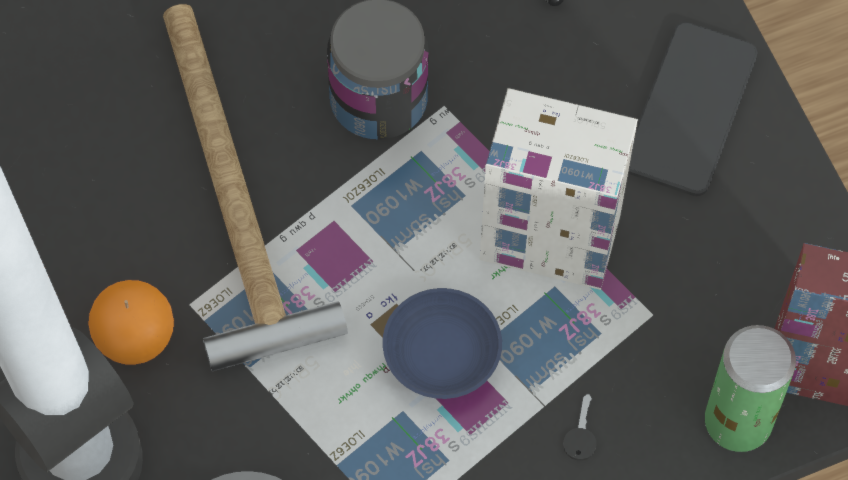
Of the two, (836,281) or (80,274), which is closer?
(836,281)

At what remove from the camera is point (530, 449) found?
194.2cm

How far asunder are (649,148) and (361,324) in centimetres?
27.9

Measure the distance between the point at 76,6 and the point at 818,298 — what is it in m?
0.693

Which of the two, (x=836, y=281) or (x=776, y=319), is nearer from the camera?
(x=836, y=281)

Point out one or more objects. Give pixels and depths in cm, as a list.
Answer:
- jar (378, 69): 196.6 cm
- phone (691, 108): 205.9 cm

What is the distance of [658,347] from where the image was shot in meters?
1.979

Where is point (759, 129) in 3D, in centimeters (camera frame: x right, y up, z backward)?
(27.5, 9.1, -206.1)

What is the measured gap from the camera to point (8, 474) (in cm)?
193.0

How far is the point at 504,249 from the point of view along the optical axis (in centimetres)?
197.8

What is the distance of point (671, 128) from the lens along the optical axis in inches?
80.75

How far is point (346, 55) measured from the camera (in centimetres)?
197.1

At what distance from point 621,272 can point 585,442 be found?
0.149m

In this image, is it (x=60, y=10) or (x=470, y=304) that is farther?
(x=60, y=10)

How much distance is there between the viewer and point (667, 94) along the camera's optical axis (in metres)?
2.064

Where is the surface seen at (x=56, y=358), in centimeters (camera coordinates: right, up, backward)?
(-25.2, -8.1, -172.3)

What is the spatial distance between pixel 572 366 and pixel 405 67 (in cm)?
26.8

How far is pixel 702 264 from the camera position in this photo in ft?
6.592
